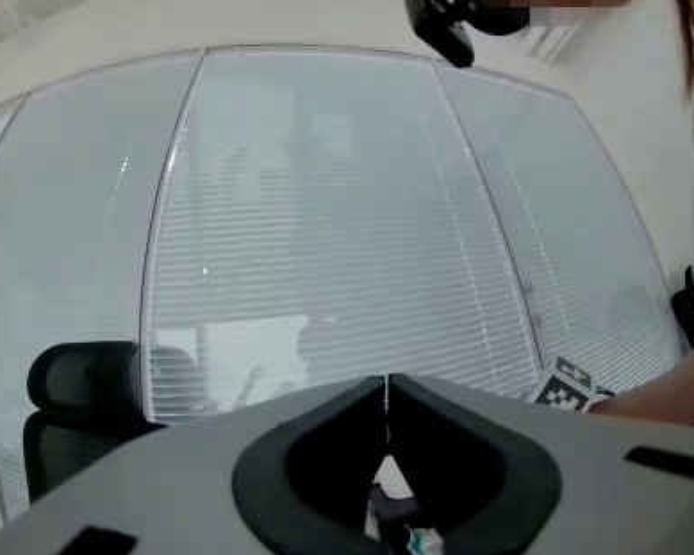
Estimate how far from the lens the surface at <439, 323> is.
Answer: It's 71.6 cm away.
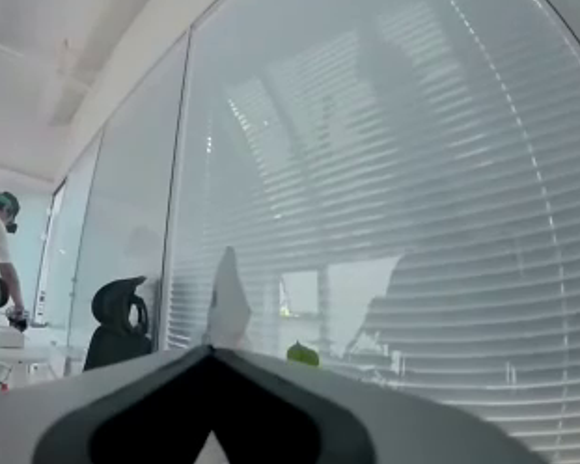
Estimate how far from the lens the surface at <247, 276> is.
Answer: It's 65.5 cm away.
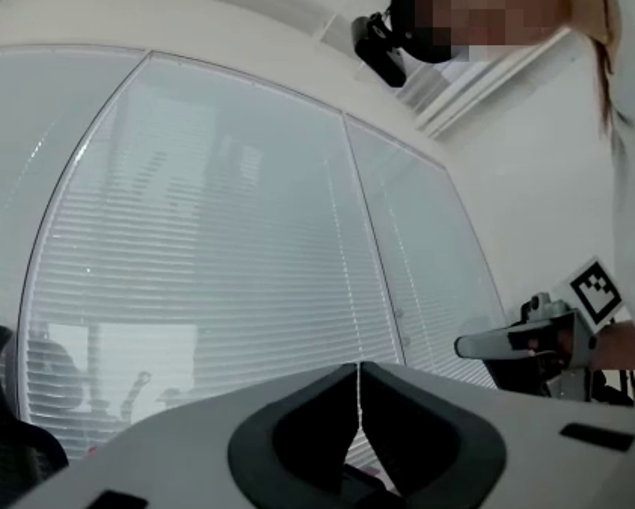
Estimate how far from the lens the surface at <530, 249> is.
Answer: It's 120.0 cm away.
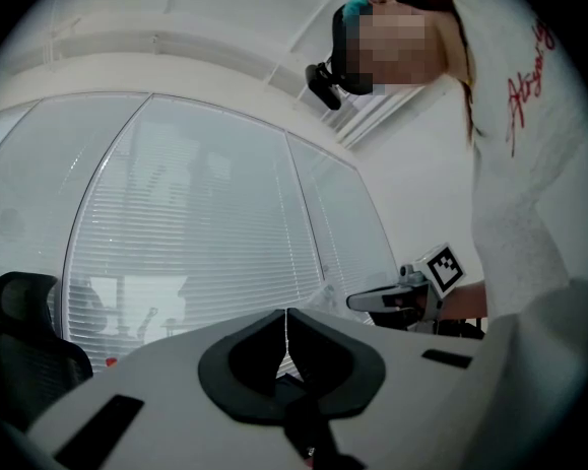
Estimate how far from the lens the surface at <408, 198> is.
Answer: It's 148.3 cm away.
